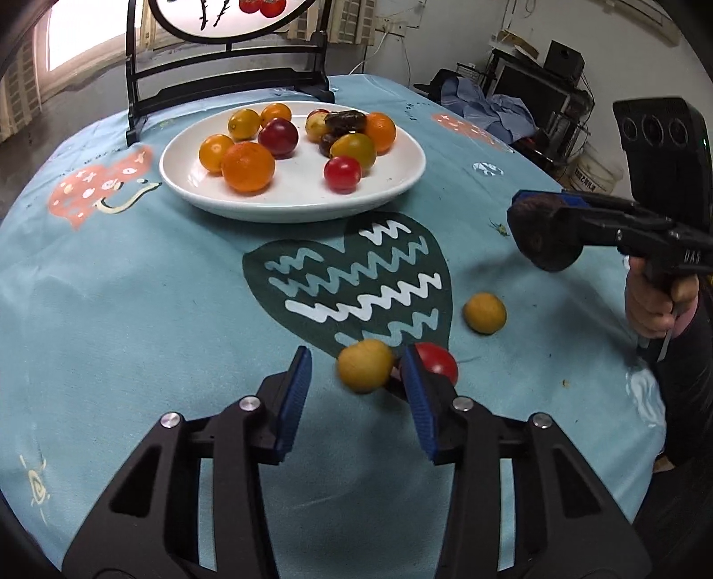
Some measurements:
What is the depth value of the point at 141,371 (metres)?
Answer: 0.109 metres.
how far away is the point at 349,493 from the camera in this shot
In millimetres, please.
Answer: 97 millimetres.
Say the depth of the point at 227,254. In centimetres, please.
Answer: 16.5 centimetres.
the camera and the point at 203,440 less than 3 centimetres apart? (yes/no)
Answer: No.
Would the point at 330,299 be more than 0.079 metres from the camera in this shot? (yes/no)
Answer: Yes.
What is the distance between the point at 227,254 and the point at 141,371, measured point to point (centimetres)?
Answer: 9.3 centimetres.
